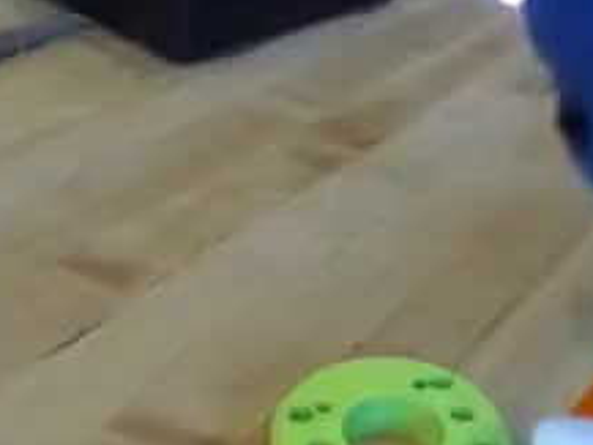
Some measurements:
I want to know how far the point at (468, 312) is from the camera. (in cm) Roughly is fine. 46 centimetres
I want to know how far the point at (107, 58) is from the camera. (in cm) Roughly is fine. 66 centimetres
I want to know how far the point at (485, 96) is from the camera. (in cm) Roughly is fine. 66 centimetres
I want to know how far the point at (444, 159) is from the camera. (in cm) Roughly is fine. 58 centimetres
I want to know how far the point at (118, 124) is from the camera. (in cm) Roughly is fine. 59 centimetres
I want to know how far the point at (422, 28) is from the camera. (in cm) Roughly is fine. 75 centimetres
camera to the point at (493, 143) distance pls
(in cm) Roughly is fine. 60 centimetres
